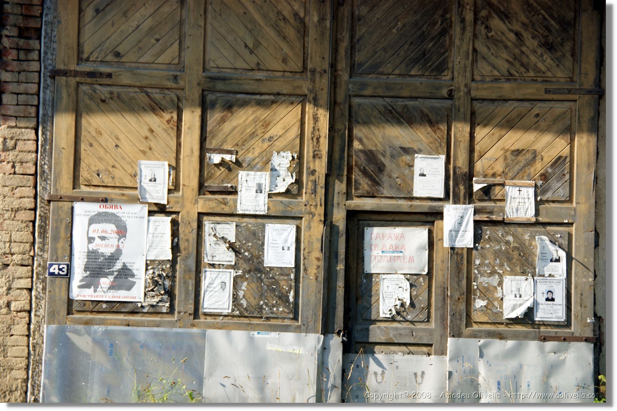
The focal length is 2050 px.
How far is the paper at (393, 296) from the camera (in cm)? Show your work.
Edges: (392, 274), (392, 317)
Physical span: about 30.4 cm
Span in the image = 317 - 274 = 43 px
Depth = focal length * physical span / span in the image = 2050 * 30.4 / 43 = 1449.3 cm
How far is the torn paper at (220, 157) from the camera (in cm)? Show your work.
Edges: (207, 158), (235, 158)
Physical span: about 20.0 cm
Span in the image = 235 - 207 = 28 px
Depth = focal length * physical span / span in the image = 2050 * 20.0 / 28 = 1464.3 cm
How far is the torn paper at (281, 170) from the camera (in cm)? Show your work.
Edges: (284, 151), (281, 192)
Physical span: about 29.2 cm
Span in the image = sqrt((284 - 281)^2 + (192 - 151)^2) = 41 px
Depth = focal length * physical span / span in the image = 2050 * 29.2 / 41 = 1460.0 cm
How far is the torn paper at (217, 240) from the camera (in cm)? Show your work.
Edges: (219, 222), (219, 264)
Physical span: about 29.1 cm
Span in the image = 264 - 222 = 42 px
Depth = focal length * physical span / span in the image = 2050 * 29.1 / 42 = 1420.4 cm
